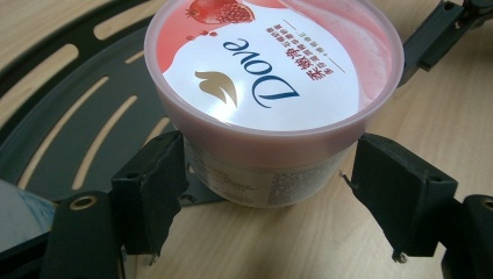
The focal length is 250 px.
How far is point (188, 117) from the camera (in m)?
0.074
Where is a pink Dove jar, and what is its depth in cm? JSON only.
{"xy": [276, 71], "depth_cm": 7.9}
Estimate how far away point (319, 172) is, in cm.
9.3
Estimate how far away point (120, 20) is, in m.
0.276
